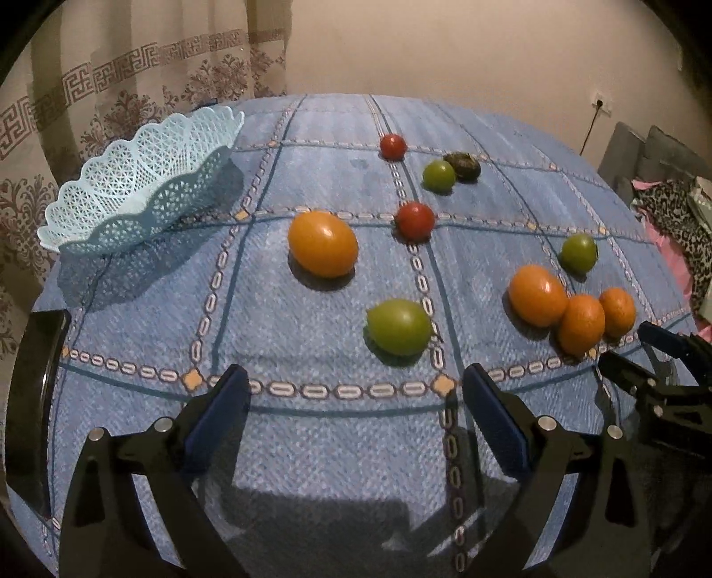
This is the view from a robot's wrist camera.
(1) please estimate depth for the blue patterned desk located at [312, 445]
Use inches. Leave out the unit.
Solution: 4.2
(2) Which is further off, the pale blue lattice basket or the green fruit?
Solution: pale blue lattice basket
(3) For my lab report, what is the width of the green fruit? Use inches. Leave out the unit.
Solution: 1.2
